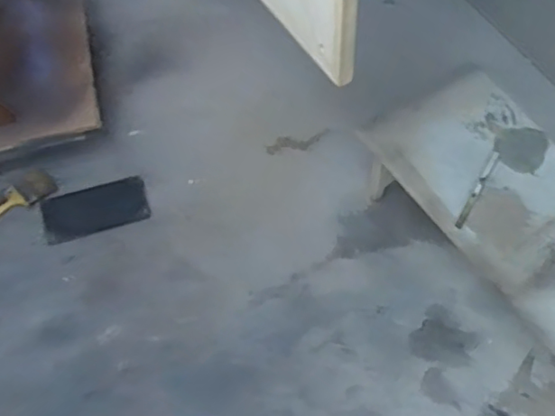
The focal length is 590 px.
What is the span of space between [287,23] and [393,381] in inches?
37.49

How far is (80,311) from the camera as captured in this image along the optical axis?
5.799ft

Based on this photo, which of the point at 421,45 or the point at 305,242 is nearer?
the point at 305,242

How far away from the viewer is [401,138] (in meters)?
1.565

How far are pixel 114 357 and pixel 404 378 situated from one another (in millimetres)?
805

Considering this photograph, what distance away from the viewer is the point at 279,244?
5.811ft

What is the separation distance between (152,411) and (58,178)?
2.607ft

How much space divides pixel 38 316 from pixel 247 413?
673 mm

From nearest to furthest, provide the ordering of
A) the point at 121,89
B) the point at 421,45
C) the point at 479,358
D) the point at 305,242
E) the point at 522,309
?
the point at 522,309 → the point at 479,358 → the point at 305,242 → the point at 121,89 → the point at 421,45

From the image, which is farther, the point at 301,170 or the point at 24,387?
the point at 301,170

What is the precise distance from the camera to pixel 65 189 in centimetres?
194.2

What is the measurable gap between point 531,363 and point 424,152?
0.654 metres

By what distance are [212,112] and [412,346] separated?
98.4cm

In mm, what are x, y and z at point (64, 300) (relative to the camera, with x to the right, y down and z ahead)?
(-614, 274, 1787)

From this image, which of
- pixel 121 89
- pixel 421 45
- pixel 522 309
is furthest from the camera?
pixel 421 45

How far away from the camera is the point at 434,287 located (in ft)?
5.463

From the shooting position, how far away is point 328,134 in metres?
1.992

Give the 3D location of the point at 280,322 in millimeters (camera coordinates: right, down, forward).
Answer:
(8, 323, 1660)

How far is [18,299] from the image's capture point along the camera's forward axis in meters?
1.777

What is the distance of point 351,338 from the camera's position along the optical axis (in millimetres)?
1625

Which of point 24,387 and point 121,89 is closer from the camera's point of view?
point 24,387

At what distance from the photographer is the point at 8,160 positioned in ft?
6.192

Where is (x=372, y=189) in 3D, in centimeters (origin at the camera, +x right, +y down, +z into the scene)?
(28.9, -5.4, 179.8)
